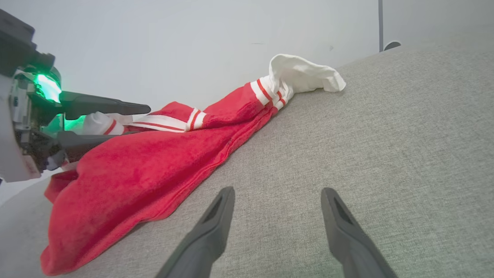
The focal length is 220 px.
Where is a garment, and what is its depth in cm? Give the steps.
Location: (128, 185)
Endpoints: (52, 211), (310, 62)
Apparent size = √((310 − 52)² + (211 − 62)²) = 298 px
Physical size ≈ 27.5 cm
Distance from the camera = focal length × physical size / apparent size = 220 × 27.5 / 298 = 20.3 cm
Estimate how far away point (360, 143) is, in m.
0.193
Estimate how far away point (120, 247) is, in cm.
20.2
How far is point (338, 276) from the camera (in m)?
0.130
